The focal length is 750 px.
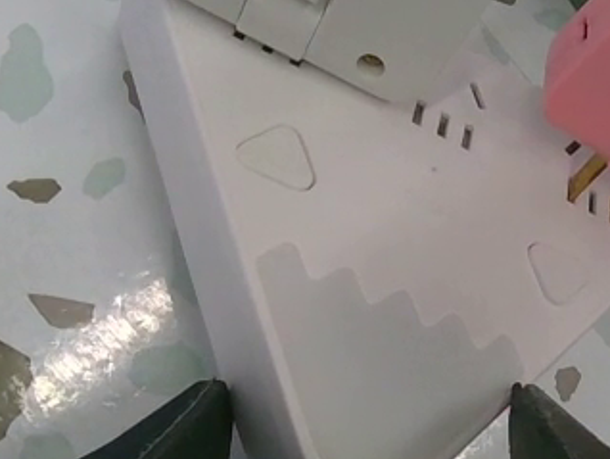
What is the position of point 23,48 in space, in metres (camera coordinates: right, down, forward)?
(-0.064, -0.041, 0.186)

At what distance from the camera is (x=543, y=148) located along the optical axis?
17.6 cm

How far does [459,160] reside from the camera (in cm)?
16.4

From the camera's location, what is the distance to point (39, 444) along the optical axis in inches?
6.31

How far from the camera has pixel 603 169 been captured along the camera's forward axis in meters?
0.167

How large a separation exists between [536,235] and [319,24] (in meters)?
0.065

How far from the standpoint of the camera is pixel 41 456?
0.524ft

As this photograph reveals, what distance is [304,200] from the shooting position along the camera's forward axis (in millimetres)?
145

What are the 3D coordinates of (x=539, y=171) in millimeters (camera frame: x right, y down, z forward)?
(55, -14, 172)

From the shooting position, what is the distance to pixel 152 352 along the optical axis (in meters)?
0.172

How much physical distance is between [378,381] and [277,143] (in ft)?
0.164

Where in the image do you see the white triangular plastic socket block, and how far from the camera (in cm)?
(359, 308), 13.8 cm

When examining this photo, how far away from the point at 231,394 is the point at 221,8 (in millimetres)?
73

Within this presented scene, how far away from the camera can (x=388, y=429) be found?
130 millimetres

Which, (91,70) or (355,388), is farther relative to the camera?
(91,70)

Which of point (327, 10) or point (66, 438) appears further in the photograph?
point (66, 438)

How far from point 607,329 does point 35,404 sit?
0.148m

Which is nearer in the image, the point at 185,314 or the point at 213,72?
the point at 213,72
